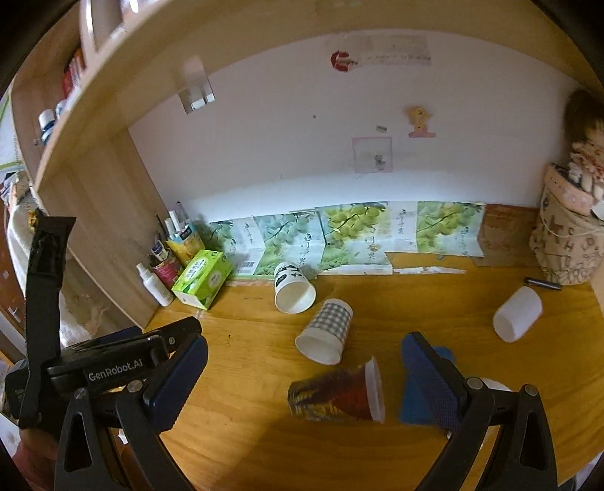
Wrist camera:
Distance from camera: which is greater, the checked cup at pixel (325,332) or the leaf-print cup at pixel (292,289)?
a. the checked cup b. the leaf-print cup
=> b
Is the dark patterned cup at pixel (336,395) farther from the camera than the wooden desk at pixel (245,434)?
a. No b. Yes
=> a
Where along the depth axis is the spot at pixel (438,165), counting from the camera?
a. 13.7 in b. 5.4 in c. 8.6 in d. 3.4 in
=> a
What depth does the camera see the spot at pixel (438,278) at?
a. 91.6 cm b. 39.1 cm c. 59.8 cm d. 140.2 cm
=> b
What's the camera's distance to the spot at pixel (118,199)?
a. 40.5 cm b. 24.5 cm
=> a
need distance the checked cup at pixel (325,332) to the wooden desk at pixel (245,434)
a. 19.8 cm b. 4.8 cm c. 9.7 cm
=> a
